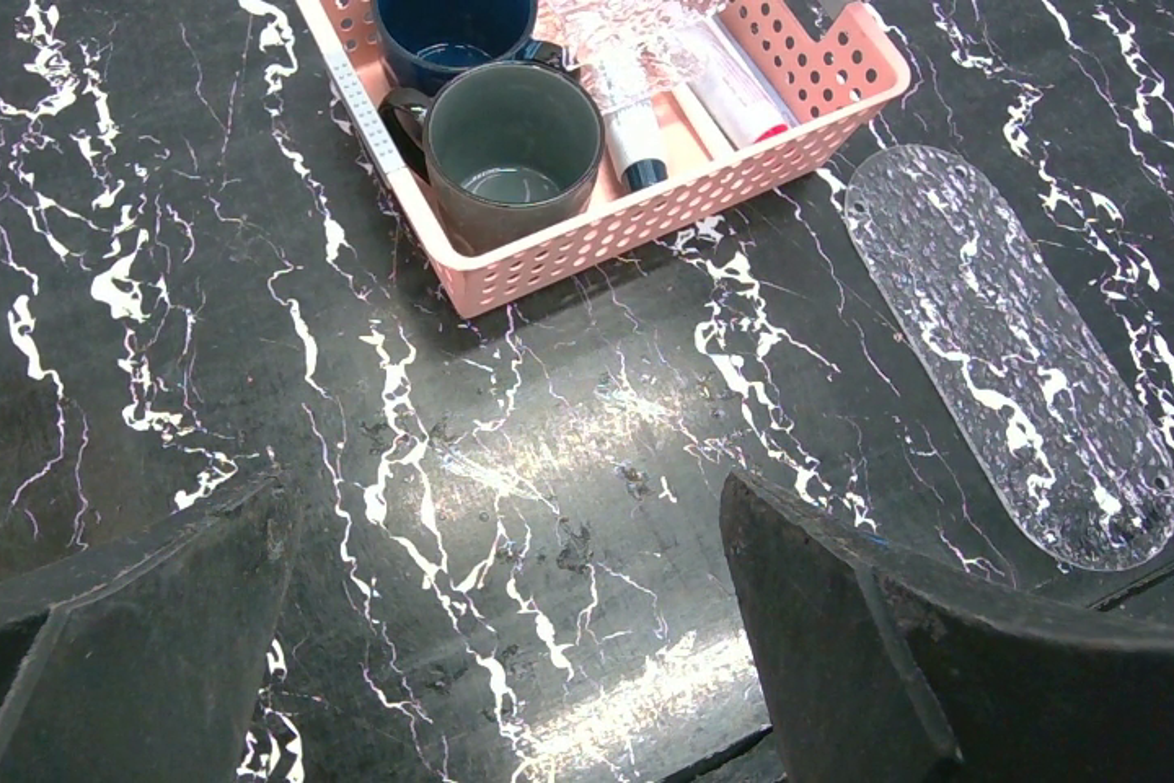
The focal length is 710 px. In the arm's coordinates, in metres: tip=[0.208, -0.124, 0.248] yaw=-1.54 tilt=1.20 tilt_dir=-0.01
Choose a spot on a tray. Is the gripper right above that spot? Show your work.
Tray: at (837, 74)
Spot straight below the gripper: (470, 572)
Error right in the picture ≈ 0.216 m
Error up in the picture ≈ 0.294 m
Picture right, in the arm's axes = (cos(yaw), sin(yaw)) = (cos(-1.54), sin(-1.54)) = (0.031, -1.000)
Picture up, in the arm's axes = (-sin(yaw), cos(yaw)) = (1.000, 0.031)
Move = error right · picture right + error up · picture up = 0.216 · (0.031, -1.000) + 0.294 · (1.000, 0.031) = (0.301, -0.207) m
New position = tip + move = (0.208, -0.124) + (0.301, -0.207) = (0.509, -0.331) m
Distance to move = √(0.301² + (-0.207)²) = 0.365 m
Lined up (within 0.02 m)? 0.365 ≥ 0.02, so no
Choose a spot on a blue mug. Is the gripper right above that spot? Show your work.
Blue mug: at (444, 36)
Spot straight below the gripper: (470, 572)
Error right in the picture ≈ -0.025 m
Error up in the picture ≈ 0.319 m
Picture right, in the arm's axes = (cos(yaw), sin(yaw)) = (cos(-1.54), sin(-1.54)) = (0.031, -1.000)
Picture up, in the arm's axes = (-sin(yaw), cos(yaw)) = (1.000, 0.031)
Move = error right · picture right + error up · picture up = -0.025 · (0.031, -1.000) + 0.319 · (1.000, 0.031) = (0.318, 0.035) m
New position = tip + move = (0.208, -0.124) + (0.318, 0.035) = (0.526, -0.089) m
Distance to move = √(0.318² + 0.035²) = 0.320 m
Lined up (within 0.02 m)? 0.320 ≥ 0.02, so no
